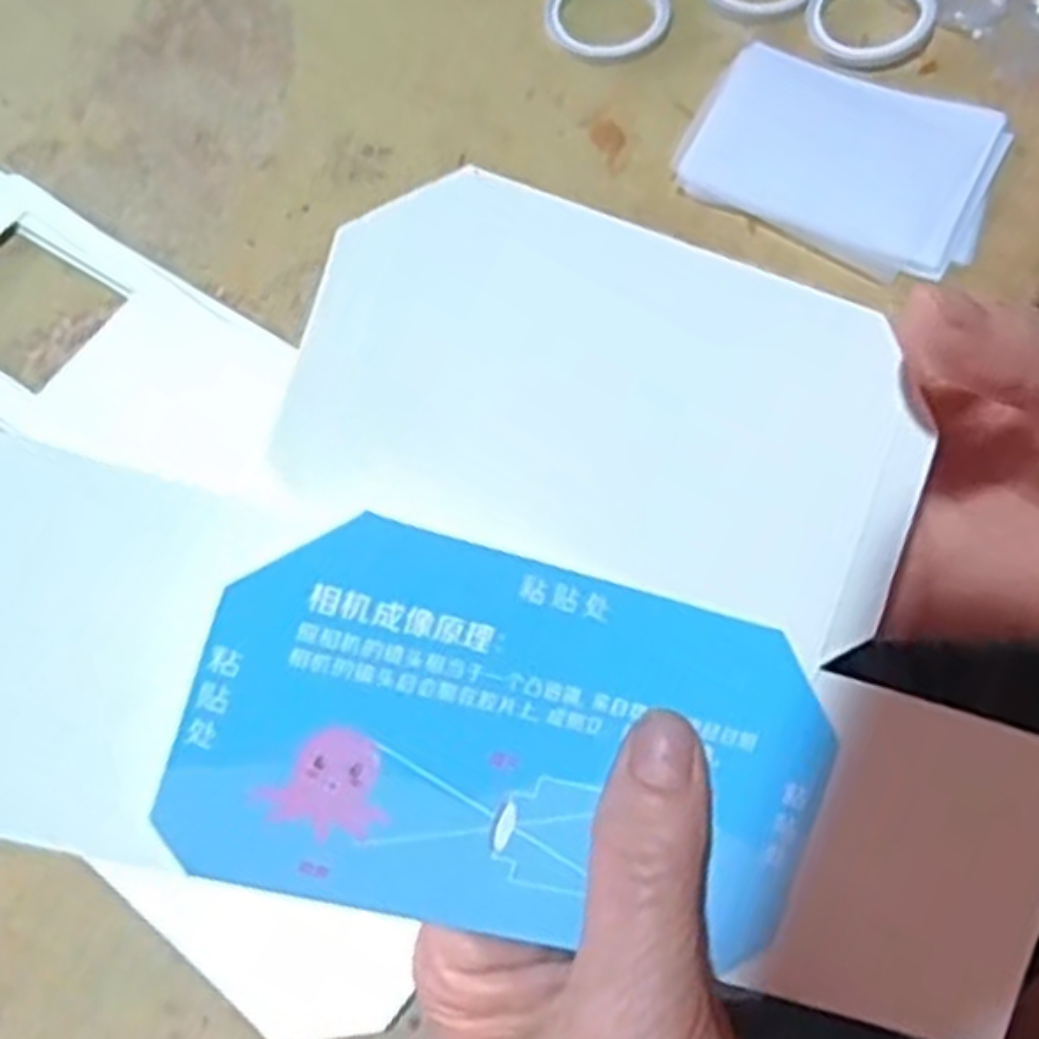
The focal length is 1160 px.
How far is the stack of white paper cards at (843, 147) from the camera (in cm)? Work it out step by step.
Edges: (698, 117), (984, 210)
Real span ≈ 10.6 cm
Apparent span = √((984 − 698)² + (210 − 117)²) = 301 px
Distance = focal length × real span ÷ apparent span = 1160 × 10.6 ÷ 301 = 40.9 cm
